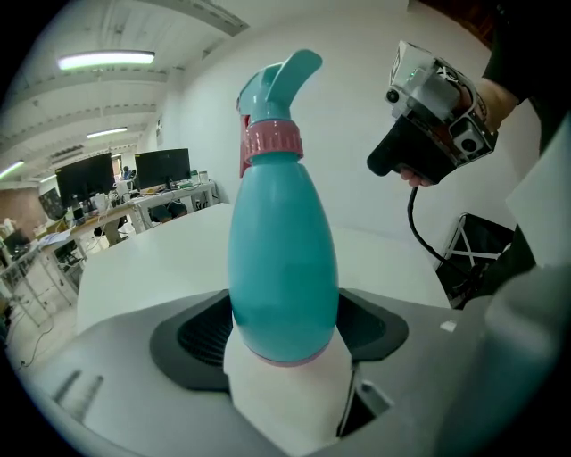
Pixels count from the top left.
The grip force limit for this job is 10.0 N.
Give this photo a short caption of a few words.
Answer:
Gripper holding a teal spray bottle
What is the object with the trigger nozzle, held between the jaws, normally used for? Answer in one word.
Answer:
Spraying
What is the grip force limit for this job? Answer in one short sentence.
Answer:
The grip force limit is 10.0 N.
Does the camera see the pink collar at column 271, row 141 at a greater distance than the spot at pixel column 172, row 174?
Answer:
no
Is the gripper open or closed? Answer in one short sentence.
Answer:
The gripper is closed around the bottle, with its jaws held apart by it.
